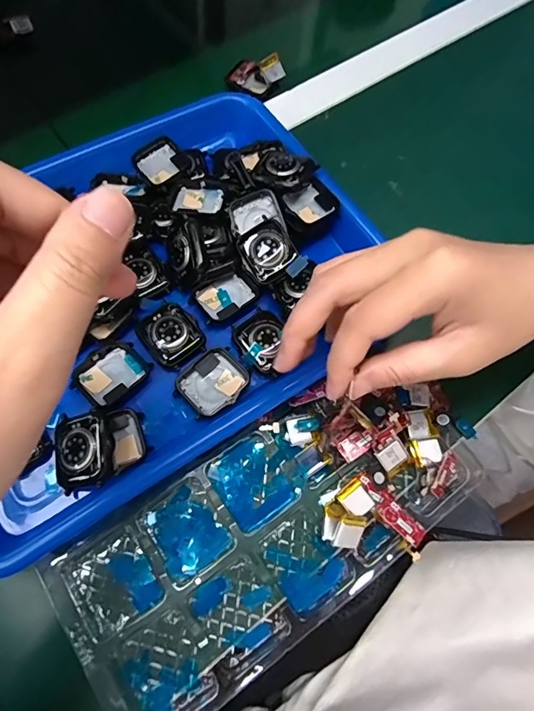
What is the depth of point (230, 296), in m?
0.301
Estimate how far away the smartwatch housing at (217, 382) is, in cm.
28.9
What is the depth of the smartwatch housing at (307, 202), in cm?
32.4
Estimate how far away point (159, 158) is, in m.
0.335
